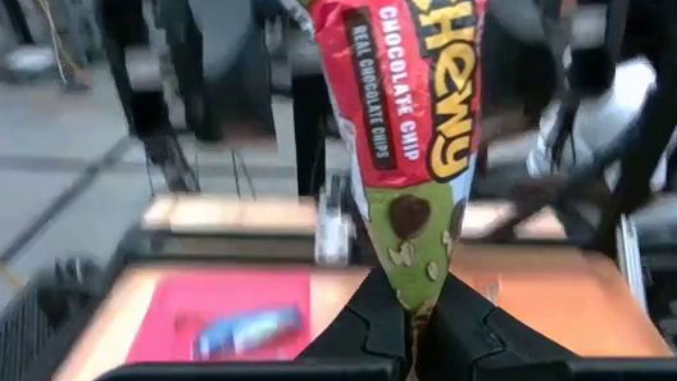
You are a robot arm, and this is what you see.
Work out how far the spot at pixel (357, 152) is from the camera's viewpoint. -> 71 mm
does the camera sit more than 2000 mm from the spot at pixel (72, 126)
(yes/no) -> yes
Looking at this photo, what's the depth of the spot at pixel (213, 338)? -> 488 mm
